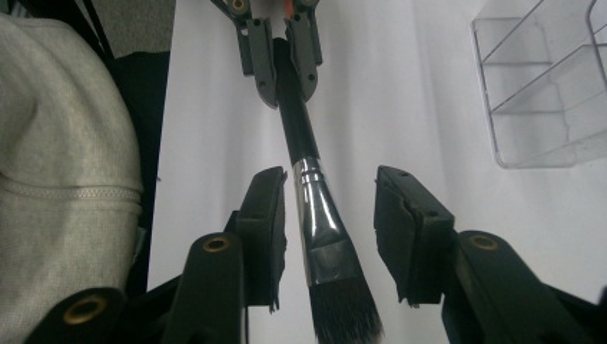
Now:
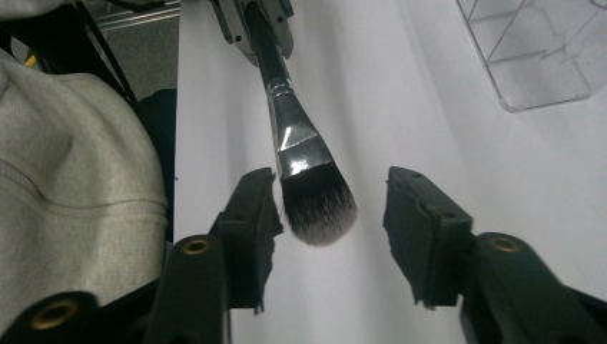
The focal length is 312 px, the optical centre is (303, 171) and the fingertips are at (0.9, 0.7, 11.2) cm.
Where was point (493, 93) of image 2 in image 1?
[490, 145]
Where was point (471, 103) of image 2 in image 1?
[468, 151]
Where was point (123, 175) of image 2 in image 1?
[97, 156]
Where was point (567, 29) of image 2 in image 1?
[571, 98]
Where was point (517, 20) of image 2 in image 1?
[533, 85]
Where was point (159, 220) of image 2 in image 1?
[134, 209]
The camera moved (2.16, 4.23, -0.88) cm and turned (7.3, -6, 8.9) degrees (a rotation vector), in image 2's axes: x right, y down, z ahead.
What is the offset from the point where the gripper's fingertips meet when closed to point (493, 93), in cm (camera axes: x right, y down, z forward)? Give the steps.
Same point in image 1: (490, 145)
Lens distortion: small
Without the rotation = (490, 145) rotated by (-7.3, 6, -8.9) degrees = (532, 151)
Disparity in y = 151 - 93 = 58 px
Pixels from centre = 151 - 171 = -20 px
Depth = (focal length * move down - pixels from centre * move ahead) / disparity = (312 * 4.23 - (-20) * (-0.88)) / 58 = (1319.76 - 17.6) / 58 = 1302.16 / 58 = 22.5 cm
Right of the camera: about 13.9 cm
Down from the camera: about -5.6 cm
Offset = (right, down, depth) - fingertips = (13.9, -5.6, 22.5) - (0.9, 0.7, 11.2) = (13.0, -6.3, 11.3) cm
Between the fingers? no
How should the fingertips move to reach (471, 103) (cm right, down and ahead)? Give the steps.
Same point in image 1: (468, 151)
Lens distortion: small
Without the rotation = (468, 151) rotated by (-7.3, 6, -8.9) degrees = (509, 161)
Disparity in y = 161 - 103 = 58 px
Pixels from centre = 161 - 171 = -10 px
Depth = (focal length * move down - pixels from centre * move ahead) / disparity = (312 * 4.23 - (-10) * (-0.88)) / 58 = (1319.76 - 8.8) / 58 = 1310.96 / 58 = 22.6 cm
Right of the camera: about 12.3 cm
Down from the camera: about -5.0 cm
Offset = (right, down, depth) - fingertips = (12.3, -5.0, 22.6) - (0.9, 0.7, 11.2) = (11.4, -5.7, 11.4) cm
Between the fingers? no
